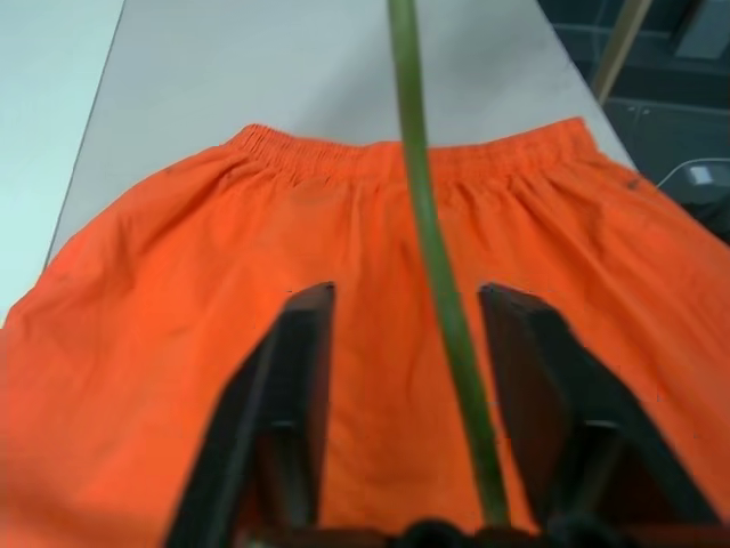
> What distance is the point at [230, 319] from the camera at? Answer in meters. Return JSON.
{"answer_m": 0.231}
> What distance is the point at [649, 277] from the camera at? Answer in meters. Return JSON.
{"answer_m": 0.227}
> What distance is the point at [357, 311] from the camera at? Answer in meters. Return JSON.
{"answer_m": 0.225}
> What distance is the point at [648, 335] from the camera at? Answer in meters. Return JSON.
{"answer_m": 0.211}
